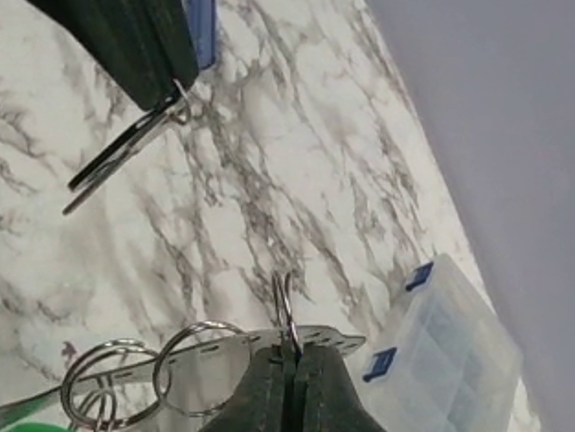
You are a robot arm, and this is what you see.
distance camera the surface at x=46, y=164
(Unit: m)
Approximately 0.446 meters
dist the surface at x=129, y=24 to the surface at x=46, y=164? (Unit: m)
Approximately 0.294 meters
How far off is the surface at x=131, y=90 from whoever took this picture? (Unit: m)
Approximately 0.188 meters
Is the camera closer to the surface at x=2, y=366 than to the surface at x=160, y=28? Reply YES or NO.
NO
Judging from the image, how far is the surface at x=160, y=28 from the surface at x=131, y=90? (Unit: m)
Approximately 0.019 meters
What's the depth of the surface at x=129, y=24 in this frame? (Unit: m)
Approximately 0.173 meters
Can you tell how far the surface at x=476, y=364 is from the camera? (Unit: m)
Approximately 0.606 meters
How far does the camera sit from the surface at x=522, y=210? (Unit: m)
Approximately 0.749 meters
